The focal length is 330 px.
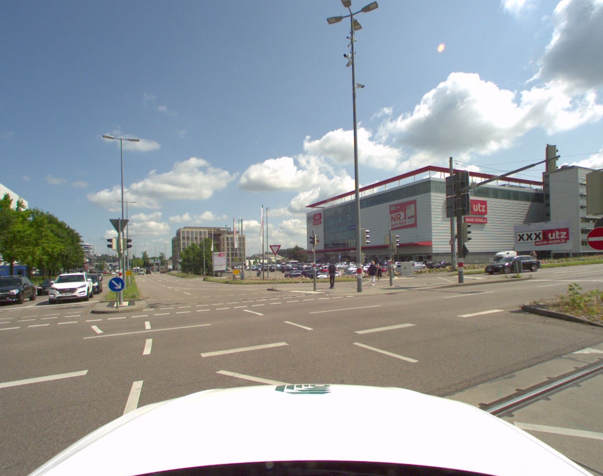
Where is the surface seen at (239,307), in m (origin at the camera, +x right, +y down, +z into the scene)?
(-2.36, 2.62, 12.52)

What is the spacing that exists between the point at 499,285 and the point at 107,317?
17.1 meters

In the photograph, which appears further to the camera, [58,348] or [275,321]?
[275,321]

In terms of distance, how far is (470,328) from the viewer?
6652 mm

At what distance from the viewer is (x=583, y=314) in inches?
279

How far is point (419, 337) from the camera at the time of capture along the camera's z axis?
6.15 metres

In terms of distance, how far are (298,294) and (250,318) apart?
7.80m

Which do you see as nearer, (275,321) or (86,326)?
(275,321)

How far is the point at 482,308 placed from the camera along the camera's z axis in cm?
895

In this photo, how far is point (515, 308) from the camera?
868 centimetres

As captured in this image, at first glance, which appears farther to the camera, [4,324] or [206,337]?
[4,324]

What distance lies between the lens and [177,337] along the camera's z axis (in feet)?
23.5

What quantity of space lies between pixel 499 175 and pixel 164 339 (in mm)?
16781

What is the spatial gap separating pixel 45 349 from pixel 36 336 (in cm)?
218

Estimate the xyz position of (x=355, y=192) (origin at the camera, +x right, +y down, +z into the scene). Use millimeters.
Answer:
(2730, -2218, 17046)

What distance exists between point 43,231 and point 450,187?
62.0 meters

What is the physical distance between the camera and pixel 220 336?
279 inches

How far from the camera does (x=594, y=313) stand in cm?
705

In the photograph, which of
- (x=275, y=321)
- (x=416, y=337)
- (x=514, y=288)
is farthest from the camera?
(x=514, y=288)

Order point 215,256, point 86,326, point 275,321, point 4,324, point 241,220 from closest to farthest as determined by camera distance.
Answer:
point 275,321 < point 86,326 < point 4,324 < point 241,220 < point 215,256

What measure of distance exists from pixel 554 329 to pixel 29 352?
10.1m

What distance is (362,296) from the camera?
14054mm

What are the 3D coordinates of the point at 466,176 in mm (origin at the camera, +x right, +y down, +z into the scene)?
(9184, -3352, 18951)
